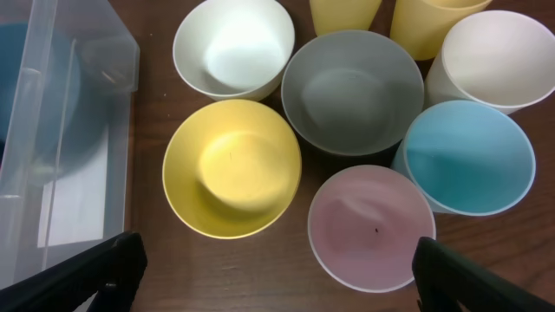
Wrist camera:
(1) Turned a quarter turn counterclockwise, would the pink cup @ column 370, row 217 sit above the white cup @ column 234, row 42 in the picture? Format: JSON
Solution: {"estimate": "yes"}
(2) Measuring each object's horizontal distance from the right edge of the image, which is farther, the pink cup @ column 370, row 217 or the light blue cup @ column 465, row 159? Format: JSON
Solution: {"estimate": "the pink cup"}
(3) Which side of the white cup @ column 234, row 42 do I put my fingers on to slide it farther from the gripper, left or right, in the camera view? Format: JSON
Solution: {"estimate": "right"}
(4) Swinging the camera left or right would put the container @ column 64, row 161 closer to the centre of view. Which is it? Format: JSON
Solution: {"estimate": "left"}
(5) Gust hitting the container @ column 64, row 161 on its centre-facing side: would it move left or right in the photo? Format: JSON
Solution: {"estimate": "left"}
